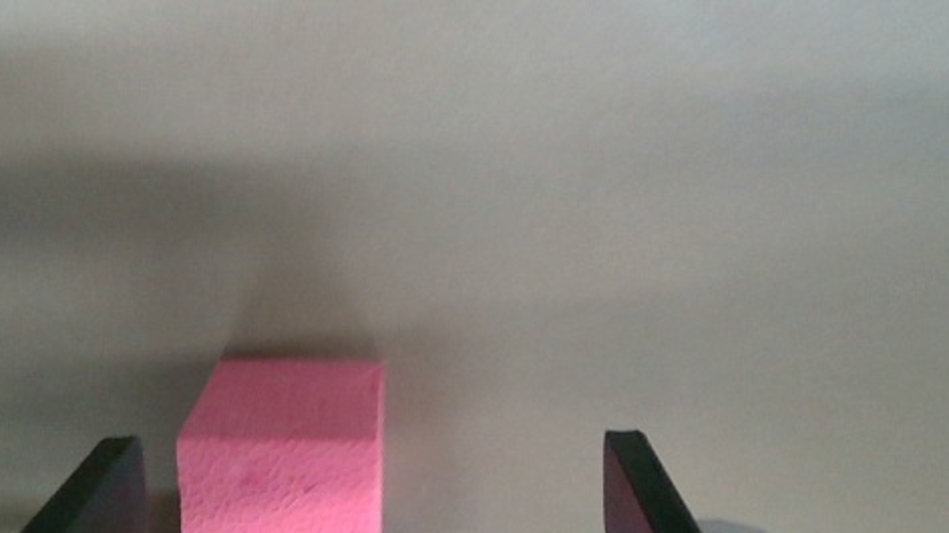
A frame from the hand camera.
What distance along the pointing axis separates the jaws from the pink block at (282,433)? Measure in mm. ~62 millimeters.
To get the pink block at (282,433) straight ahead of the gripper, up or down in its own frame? Down.
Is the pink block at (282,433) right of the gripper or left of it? Left.
